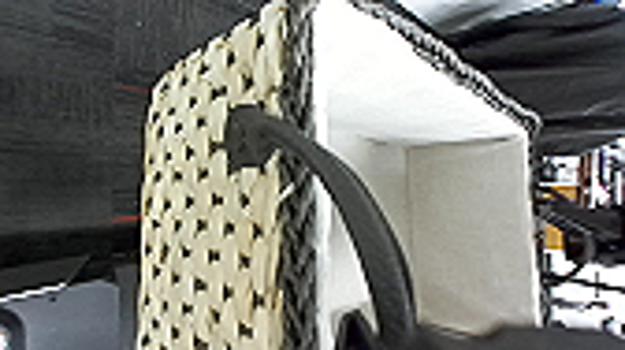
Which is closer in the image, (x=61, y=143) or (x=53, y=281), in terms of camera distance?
(x=53, y=281)

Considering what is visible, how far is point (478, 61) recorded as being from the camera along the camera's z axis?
142.0 cm

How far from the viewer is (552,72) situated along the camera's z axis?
1.247 metres

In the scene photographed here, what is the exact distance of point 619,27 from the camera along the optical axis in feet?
3.871

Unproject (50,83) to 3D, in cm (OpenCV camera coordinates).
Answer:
(-55.9, -21.8, 71.8)

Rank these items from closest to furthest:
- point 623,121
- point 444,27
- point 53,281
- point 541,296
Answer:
point 541,296 < point 53,281 < point 623,121 < point 444,27

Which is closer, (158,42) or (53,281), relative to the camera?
(53,281)

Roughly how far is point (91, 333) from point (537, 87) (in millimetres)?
1543

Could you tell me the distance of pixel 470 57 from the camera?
4.742 feet

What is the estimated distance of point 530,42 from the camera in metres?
1.326

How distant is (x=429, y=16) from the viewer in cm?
172.5

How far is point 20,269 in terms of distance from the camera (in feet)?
1.770

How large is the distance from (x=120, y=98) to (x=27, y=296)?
51.2 centimetres

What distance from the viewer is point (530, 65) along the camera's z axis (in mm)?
1312

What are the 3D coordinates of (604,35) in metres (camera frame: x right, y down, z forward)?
(1.070, -0.538, 1.195)

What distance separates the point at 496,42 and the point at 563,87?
0.339m

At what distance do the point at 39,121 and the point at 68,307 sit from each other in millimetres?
425

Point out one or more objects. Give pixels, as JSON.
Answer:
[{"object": "basket", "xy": [213, 243]}, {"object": "dark loop handle", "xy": [359, 206]}]
